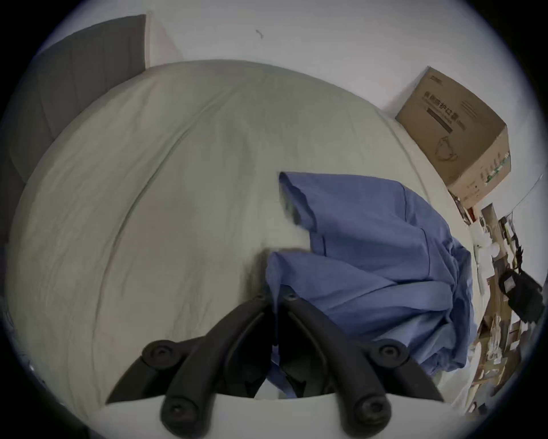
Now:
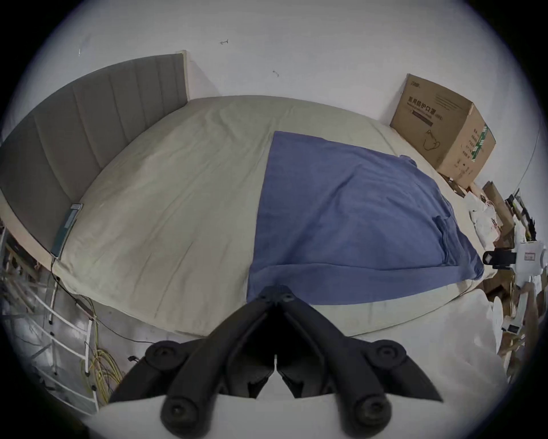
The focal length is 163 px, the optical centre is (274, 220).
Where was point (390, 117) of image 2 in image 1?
[397, 108]
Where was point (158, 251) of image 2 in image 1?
out of view
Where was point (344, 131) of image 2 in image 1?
[344, 117]
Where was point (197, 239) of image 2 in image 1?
out of view
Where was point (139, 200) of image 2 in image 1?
out of view
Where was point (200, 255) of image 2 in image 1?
out of view
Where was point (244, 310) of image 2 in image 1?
on the gripper
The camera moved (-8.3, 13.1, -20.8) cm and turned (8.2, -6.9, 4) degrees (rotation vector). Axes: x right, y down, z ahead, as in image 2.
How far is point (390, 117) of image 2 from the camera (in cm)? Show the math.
Same point in image 1: (397, 108)
Lens distortion: too large to triangulate
Depth by eye ≈ 88.4 cm
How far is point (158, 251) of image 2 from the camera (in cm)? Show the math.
Same point in image 1: out of view, so can't triangulate
Depth by eye ≈ 20.2 cm
